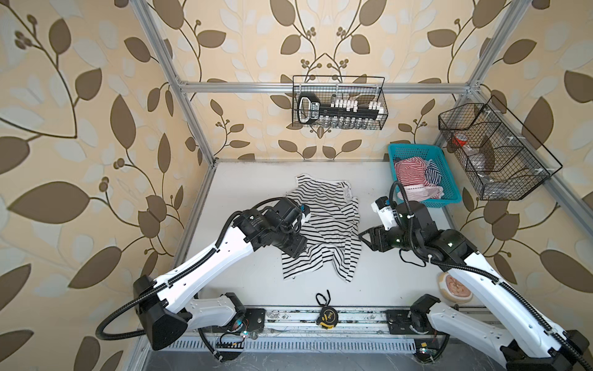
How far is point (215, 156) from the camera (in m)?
1.260
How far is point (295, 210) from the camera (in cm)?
56.7
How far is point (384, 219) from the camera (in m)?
0.645
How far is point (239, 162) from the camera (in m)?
1.246
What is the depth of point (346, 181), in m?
1.116
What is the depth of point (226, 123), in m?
1.091
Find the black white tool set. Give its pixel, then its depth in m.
(339, 113), 0.849 m
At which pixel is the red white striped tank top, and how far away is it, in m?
(410, 172), 1.073 m
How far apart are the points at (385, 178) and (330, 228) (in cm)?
39.6
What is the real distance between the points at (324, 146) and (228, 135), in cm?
49.4
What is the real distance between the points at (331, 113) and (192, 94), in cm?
60.9
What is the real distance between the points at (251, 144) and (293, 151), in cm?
21.9
